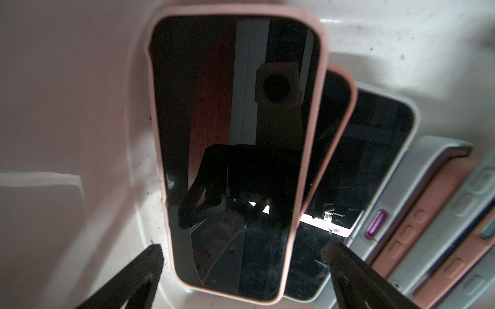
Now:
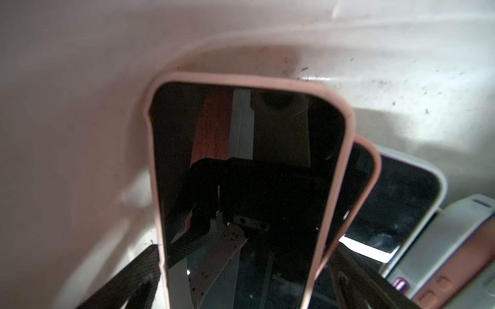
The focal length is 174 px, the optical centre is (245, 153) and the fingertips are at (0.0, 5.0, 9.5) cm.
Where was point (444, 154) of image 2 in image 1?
[421, 101]
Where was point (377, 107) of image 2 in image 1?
[357, 52]
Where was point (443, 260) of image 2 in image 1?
[415, 184]
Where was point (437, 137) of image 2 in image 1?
[413, 84]
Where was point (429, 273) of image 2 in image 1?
[404, 198]
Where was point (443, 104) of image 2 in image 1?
[417, 50]
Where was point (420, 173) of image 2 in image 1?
[395, 106]
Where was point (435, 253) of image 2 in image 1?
[409, 179]
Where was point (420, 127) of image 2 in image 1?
[397, 72]
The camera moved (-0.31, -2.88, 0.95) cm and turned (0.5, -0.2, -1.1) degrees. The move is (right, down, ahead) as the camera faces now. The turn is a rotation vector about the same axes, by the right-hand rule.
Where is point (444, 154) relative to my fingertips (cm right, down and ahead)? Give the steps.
In image 1: (421, 101)
Lens distortion: small
With the camera's turn undone = (421, 101) rotated by (-0.5, 0.2, 1.1) degrees = (423, 106)
Disparity in y = 106 − 154 = -48 px
Pixels from centre = 106 − 153 = -47 px
Depth = (focal length × move down − pixels from centre × move ahead) ÷ disparity = (174 × (-2.88) − (-47) × 0.95) ÷ (-48) = (-501.12 − (-44.65)) ÷ (-48) = -456.47 ÷ (-48) = 9.5 cm
Right of the camera = (x − centre x) × depth ÷ focal length = (444 − 245) × 9.5 ÷ 174 = 10.9 cm
Down from the camera = (y − centre y) × depth ÷ focal length = (154 − 153) × 9.5 ÷ 174 = 0.1 cm
Offset = (right, down, depth) − fingertips = (10.9, 0.1, 9.5) − (0.0, 5.0, 9.5) = (10.9, -4.9, 0.0) cm
Is that point where the fingertips would close? no
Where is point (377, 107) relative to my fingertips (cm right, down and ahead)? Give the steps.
In image 1: (357, 52)
Lens distortion: small, but non-square pixels can throw off triangulation
Depth by eye ≈ 8.7 cm
Right of the camera = (x − centre x) × depth ÷ focal length = (377 − 245) × 8.7 ÷ 174 = 6.6 cm
Down from the camera = (y − centre y) × depth ÷ focal length = (107 − 153) × 8.7 ÷ 174 = -2.3 cm
Offset = (right, down, depth) − fingertips = (6.6, -2.3, 8.7) − (0.0, 5.0, 9.5) = (6.6, -7.3, -0.8) cm
Is that point where the fingertips would close? no
